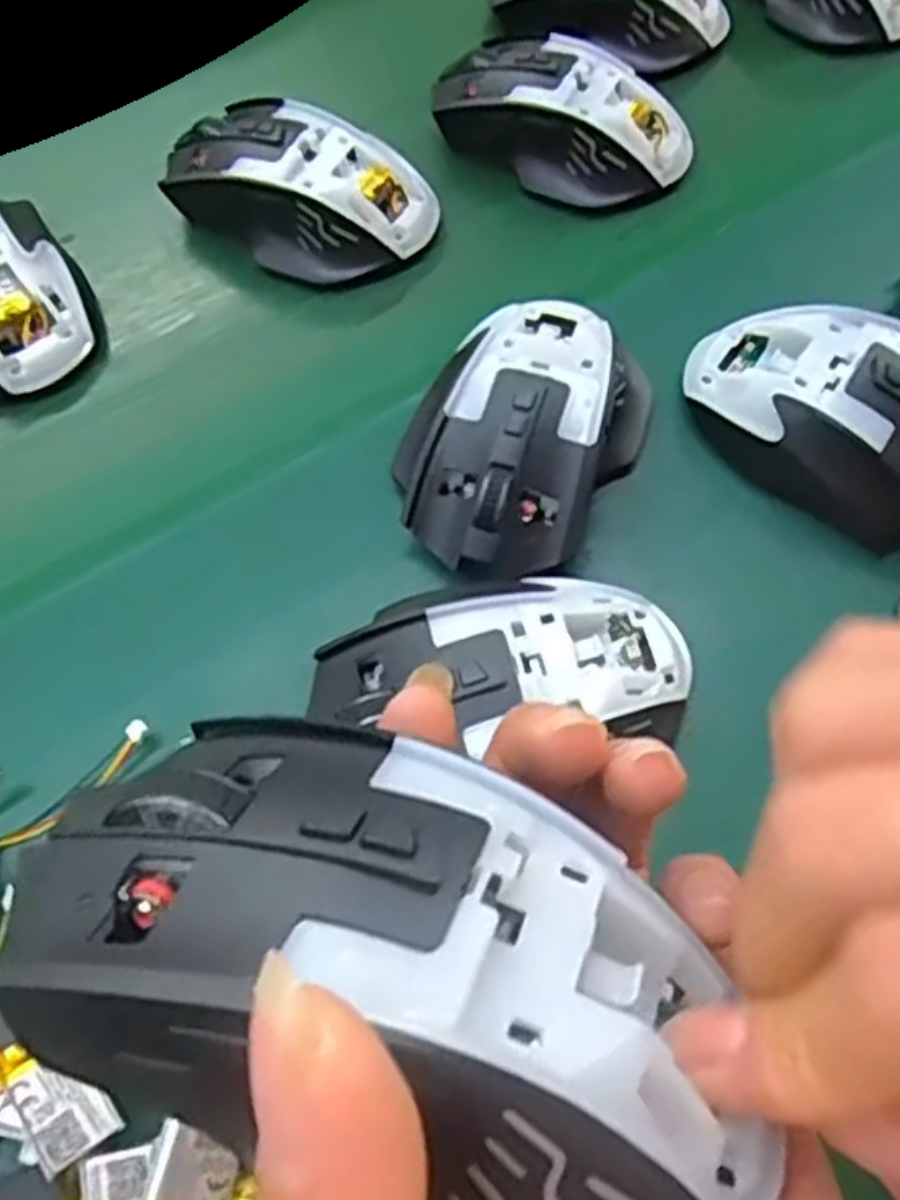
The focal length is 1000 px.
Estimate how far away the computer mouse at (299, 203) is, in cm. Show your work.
Opposite edges: (196, 121), (415, 259)
Actual size ~ 10.8 cm
Size in the image = sqrt((415 - 196)**2 + (259 - 121)**2) = 259 px
Distance = focal length * actual size / size in the image = 1000 * 10.8 / 259 = 41.7 cm
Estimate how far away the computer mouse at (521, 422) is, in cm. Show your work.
Opposite edges: (607, 319), (443, 568)
Actual size ~ 10.5 cm
Size in the image = sqrt((607 - 443)**2 + (568 - 319)**2) = 298 px
Distance = focal length * actual size / size in the image = 1000 * 10.5 / 298 = 35.2 cm
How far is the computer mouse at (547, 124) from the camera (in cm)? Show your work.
Opposite edges: (458, 59), (675, 187)
Actual size ~ 11.1 cm
Size in the image = sqrt((675 - 458)**2 + (187 - 59)**2) = 252 px
Distance = focal length * actual size / size in the image = 1000 * 11.1 / 252 = 44.0 cm
